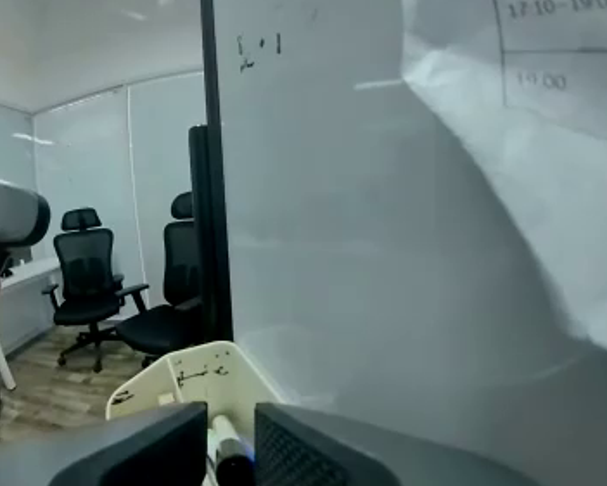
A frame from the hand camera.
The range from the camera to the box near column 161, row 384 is 0.153m.
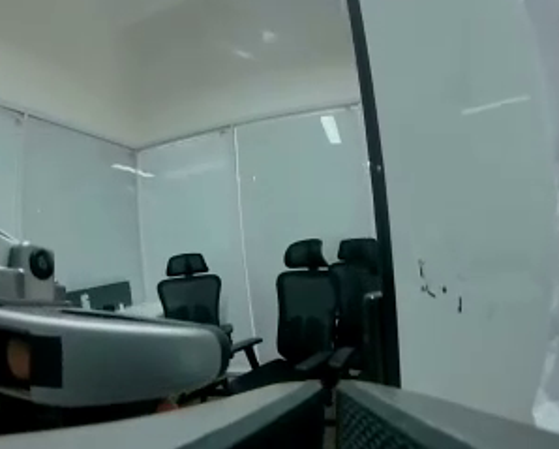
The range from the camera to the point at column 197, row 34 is 2.637m.
